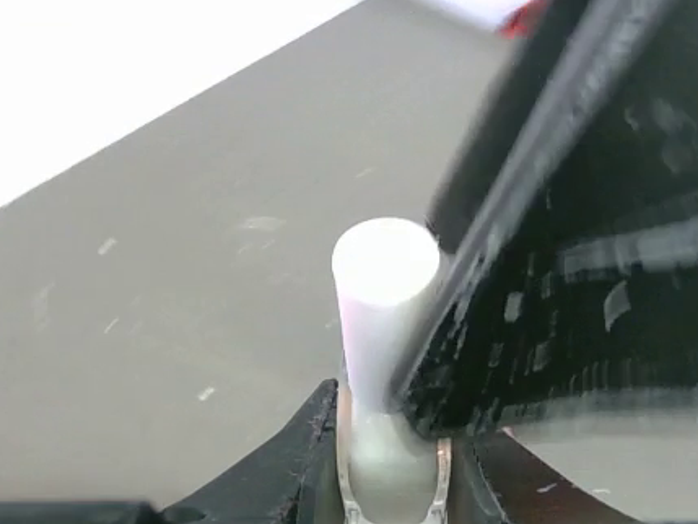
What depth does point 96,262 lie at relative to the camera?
0.571m

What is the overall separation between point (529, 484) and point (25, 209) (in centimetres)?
63.2

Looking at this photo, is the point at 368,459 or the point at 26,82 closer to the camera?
the point at 368,459

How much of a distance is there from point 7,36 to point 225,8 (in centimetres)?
24.2

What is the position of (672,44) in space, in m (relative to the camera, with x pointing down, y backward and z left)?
(-0.021, -0.060, -0.031)

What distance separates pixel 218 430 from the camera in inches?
18.11

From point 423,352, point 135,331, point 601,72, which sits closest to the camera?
point 601,72

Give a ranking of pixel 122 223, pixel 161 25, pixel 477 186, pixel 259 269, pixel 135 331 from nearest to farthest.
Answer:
pixel 477 186, pixel 135 331, pixel 259 269, pixel 122 223, pixel 161 25

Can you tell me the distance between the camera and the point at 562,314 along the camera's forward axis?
75 millimetres

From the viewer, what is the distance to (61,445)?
1.496ft

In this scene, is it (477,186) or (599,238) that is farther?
(477,186)

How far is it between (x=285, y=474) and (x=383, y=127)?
2.059ft

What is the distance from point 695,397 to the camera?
0.241 feet

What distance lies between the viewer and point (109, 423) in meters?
0.466

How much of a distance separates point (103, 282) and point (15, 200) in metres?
0.147

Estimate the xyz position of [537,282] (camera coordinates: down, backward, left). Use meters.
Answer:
(0.002, -0.074, -0.022)

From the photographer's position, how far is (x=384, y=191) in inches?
24.58

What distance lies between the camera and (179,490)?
0.430 meters

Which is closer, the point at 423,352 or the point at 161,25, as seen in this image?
the point at 423,352

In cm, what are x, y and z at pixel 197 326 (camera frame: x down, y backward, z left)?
(5.3, -52.3, 12.2)

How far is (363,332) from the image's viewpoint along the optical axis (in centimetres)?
9.2

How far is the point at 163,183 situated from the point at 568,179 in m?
0.609

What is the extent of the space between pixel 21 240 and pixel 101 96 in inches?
7.13
